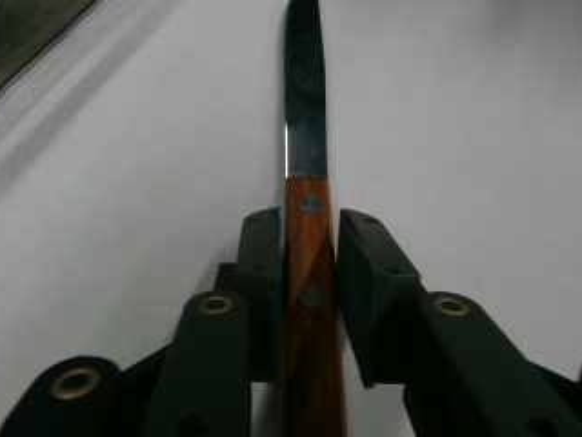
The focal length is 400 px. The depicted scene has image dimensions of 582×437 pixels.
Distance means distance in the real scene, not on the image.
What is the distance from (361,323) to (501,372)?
0.090 ft

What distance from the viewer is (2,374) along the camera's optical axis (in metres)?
0.096

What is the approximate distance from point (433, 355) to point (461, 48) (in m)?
0.140

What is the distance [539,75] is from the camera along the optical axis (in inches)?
6.08

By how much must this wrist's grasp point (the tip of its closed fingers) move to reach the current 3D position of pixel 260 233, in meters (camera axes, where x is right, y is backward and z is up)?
(-0.011, 0.027, 0.004)

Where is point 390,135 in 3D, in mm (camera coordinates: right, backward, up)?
(34, -137, 28)

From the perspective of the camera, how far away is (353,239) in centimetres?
8.5

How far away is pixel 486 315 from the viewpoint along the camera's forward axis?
0.067 m

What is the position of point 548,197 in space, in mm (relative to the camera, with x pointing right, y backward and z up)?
(82, -129, 7)

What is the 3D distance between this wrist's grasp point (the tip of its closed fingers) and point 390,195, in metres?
0.032

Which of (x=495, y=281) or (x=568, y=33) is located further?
(x=568, y=33)

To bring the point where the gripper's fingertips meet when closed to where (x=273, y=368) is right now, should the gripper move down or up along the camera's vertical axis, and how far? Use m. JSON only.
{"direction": "down", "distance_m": 0.021}

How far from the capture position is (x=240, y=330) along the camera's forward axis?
62 mm

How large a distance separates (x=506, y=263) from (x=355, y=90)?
0.077 meters

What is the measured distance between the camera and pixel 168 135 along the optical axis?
0.433 feet

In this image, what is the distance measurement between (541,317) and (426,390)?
6.5 centimetres

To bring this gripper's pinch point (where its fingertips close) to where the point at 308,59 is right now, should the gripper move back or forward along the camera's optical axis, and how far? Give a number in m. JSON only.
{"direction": "forward", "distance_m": 0.027}

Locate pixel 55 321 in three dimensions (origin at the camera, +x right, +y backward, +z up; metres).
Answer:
(-0.063, -0.102, -0.027)

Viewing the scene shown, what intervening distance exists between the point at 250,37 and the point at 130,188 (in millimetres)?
80

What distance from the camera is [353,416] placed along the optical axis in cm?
9.6

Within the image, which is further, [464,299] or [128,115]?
[128,115]

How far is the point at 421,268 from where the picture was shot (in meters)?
0.115

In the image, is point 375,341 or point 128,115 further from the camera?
point 128,115

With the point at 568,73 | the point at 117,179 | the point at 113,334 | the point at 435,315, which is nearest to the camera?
the point at 435,315

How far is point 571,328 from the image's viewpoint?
0.360ft

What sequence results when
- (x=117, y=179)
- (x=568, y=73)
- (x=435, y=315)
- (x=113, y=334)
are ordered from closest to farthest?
(x=435, y=315), (x=113, y=334), (x=117, y=179), (x=568, y=73)

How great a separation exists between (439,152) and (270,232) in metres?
0.077
